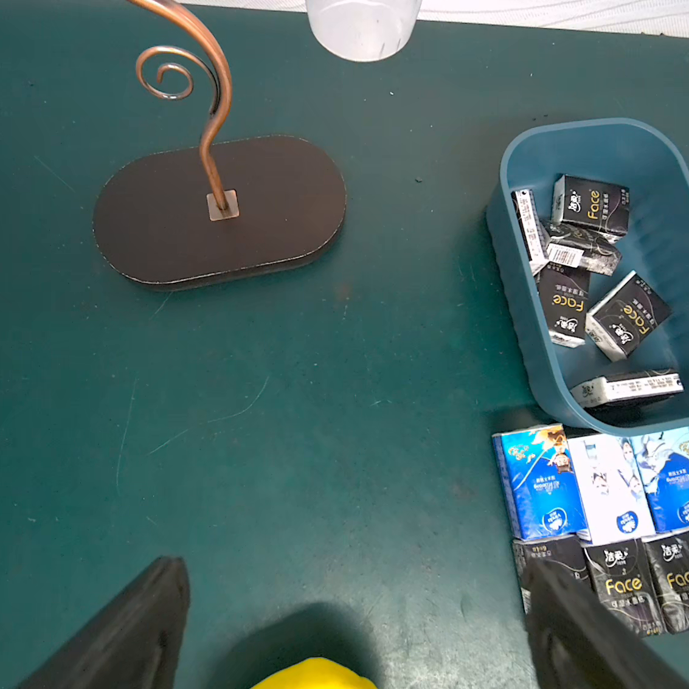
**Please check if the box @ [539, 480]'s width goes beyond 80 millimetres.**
No.

